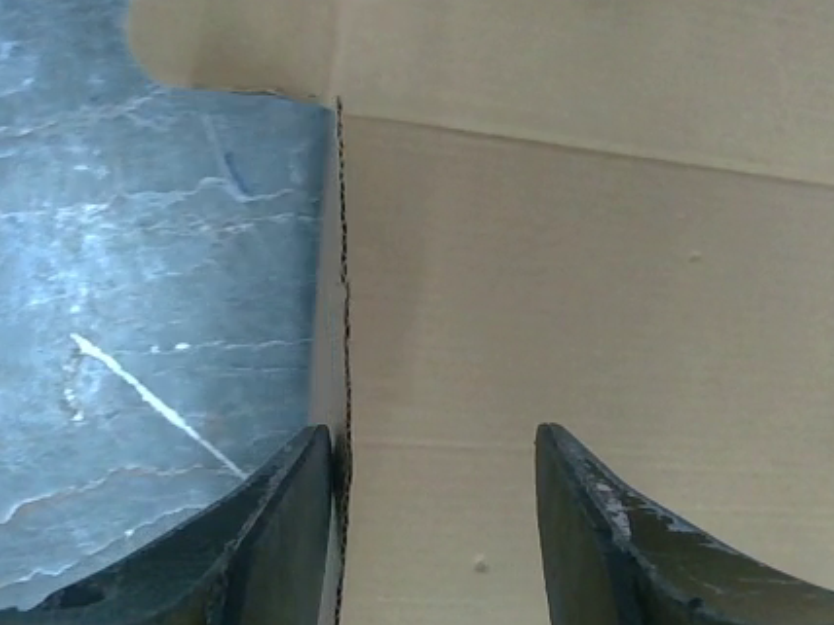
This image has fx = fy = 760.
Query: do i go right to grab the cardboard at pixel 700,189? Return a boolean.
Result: True
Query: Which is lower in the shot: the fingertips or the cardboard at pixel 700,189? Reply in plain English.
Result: In the shot, the fingertips appear lower than the cardboard at pixel 700,189.
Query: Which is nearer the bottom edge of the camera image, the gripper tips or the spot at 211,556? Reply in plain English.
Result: The spot at 211,556 is closer to the bottom edge than the gripper tips.
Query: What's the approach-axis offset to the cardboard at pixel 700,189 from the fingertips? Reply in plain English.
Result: 95 mm.
